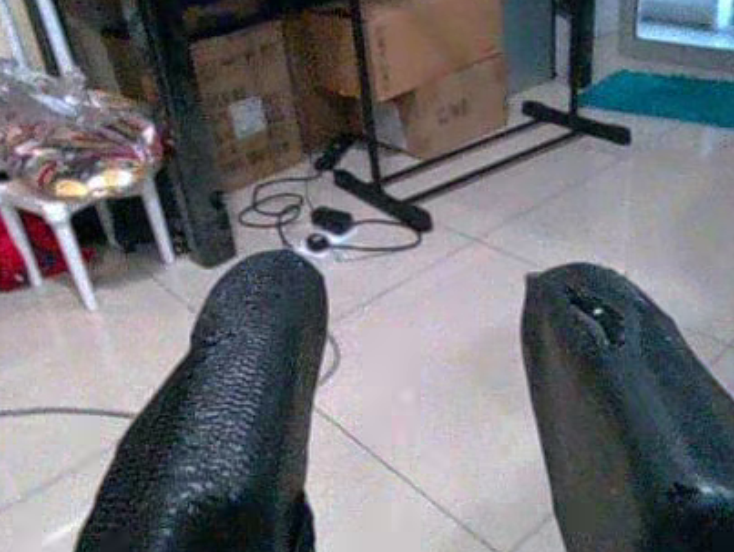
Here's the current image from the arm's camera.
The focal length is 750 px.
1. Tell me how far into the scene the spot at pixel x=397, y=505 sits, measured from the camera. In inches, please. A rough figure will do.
40
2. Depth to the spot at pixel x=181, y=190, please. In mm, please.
1513
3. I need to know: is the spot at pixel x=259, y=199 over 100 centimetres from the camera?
Yes.
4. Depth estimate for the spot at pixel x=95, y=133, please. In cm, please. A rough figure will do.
136
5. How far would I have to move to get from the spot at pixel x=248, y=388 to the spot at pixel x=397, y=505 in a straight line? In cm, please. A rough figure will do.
99
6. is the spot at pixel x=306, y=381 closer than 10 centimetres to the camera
Yes.
